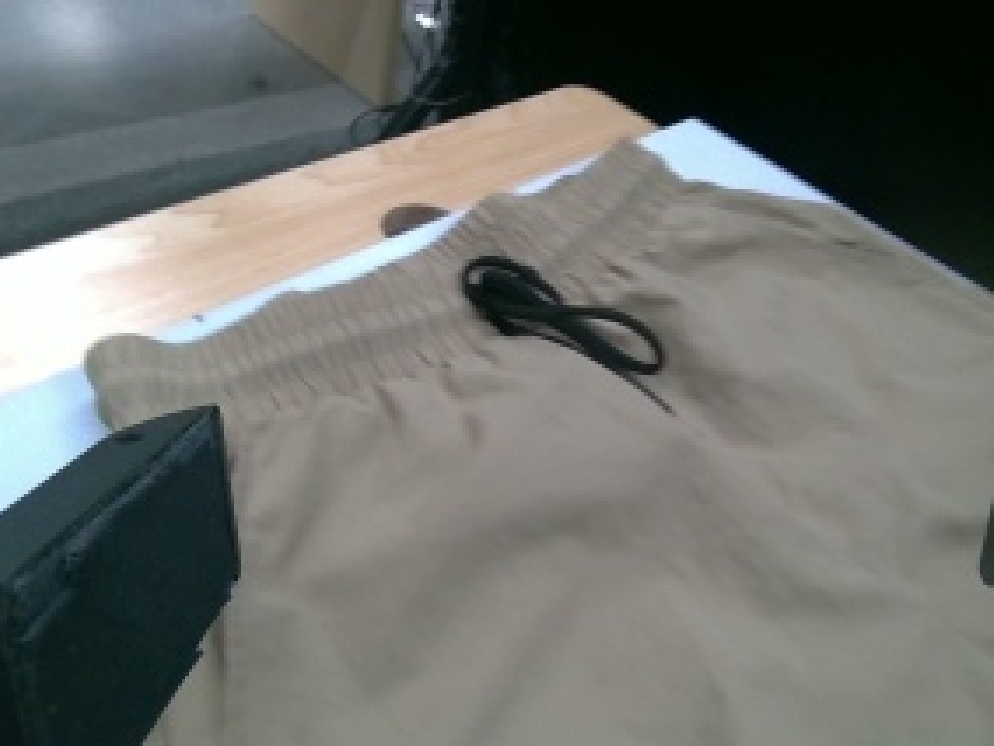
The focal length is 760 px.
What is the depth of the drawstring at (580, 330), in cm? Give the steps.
Physical size ≈ 10.4 cm
Edge pixels: (462, 275), (658, 367)
Size in pixels = sqrt((658 - 462)^2 + (367 - 275)^2) = 217 px
Depth = focal length * physical size / size in pixels = 760 * 10.4 / 217 = 36.4 cm
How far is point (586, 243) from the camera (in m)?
0.421
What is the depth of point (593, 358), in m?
0.359
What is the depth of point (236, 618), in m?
0.241
